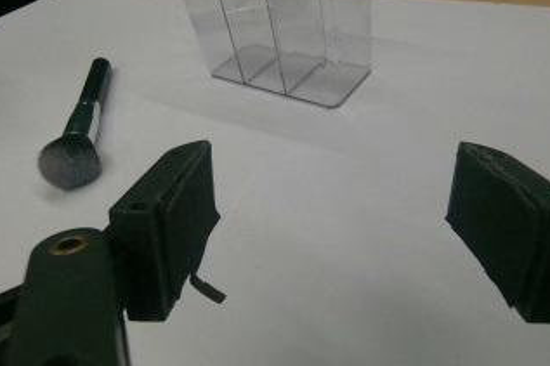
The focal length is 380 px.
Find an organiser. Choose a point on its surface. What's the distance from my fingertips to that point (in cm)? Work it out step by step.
Where the fingertips would meet: pixel (332, 179), depth ~ 11.2 cm
Organiser: pixel (283, 23), depth ~ 23.4 cm
Ahead = object depth - fingertip depth = 23.4 - 11.2 = 12.2 cm
Right of the fingertips ~ -2.1 cm
Down from the fingertips ~ -9.0 cm
Distance = sqrt(ahead**2 + right**2 + down**2) = sqrt(12.2**2 + (-2.1)**2 + (-9.0)**2) = 15.3 cm
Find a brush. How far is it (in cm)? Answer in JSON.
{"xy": [77, 136], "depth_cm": 24.2}
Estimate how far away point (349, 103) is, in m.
0.266
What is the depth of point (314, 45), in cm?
23.1
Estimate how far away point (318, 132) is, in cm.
24.7
